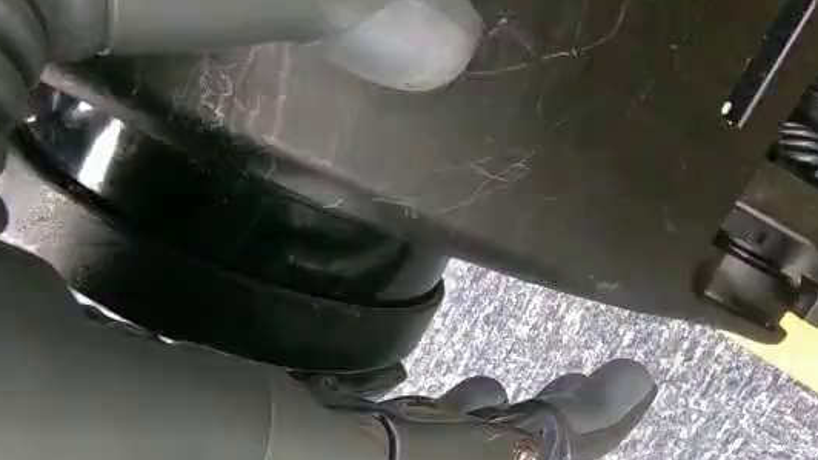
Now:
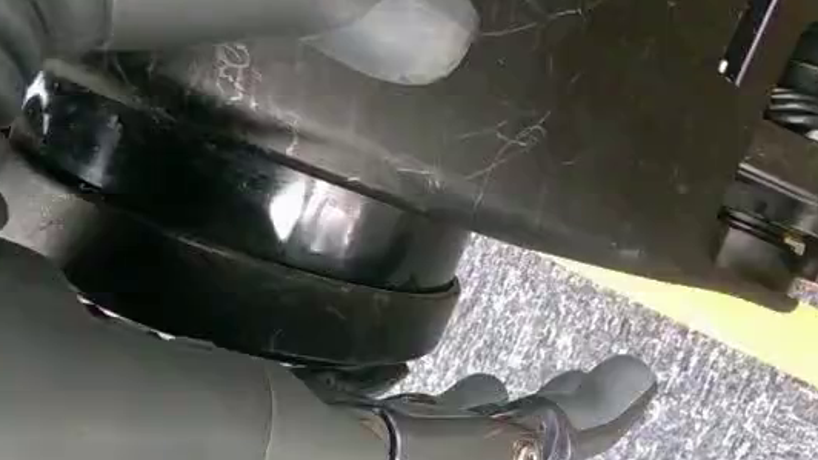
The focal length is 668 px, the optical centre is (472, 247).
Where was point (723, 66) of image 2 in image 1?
[726, 108]
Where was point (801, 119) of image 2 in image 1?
[810, 158]
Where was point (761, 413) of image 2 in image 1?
[759, 411]
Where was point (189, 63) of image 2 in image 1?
[173, 89]
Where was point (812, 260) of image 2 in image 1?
[805, 297]
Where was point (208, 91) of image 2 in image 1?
[190, 117]
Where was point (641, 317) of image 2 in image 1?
hidden
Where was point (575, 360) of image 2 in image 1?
[581, 337]
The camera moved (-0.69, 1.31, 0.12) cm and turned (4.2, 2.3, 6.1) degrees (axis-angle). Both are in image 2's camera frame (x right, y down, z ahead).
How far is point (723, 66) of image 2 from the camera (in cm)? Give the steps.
Match in image 1: (726, 108)
Lens distortion: small
With the camera's turn undone = (726, 108) rotated by (-4.2, -2.3, -6.1) degrees = (679, 136)
Shift in y = 136 - 66 = 70 px
Pixels from centre = 136 - 247 = -111 px
Depth = (focal length * move down - pixels from centre * move ahead) / shift = (668 * 1.31 - (-111) * 0.12) / 70 = (875.08 - (-13.32)) / 70 = 888.4 / 70 = 12.7 cm
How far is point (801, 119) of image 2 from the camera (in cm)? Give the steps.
Match in image 1: (810, 158)
Lens distortion: small
With the camera's turn undone = (810, 158) rotated by (-4.2, -2.3, -6.1) degrees = (766, 176)
Shift in y = 176 - 119 = 57 px
Pixels from centre = 176 - 247 = -71 px
Depth = (focal length * move down - pixels from centre * move ahead) / shift = (668 * 1.31 - (-71) * 0.12) / 57 = (875.08 - (-8.52)) / 57 = 883.6 / 57 = 15.5 cm
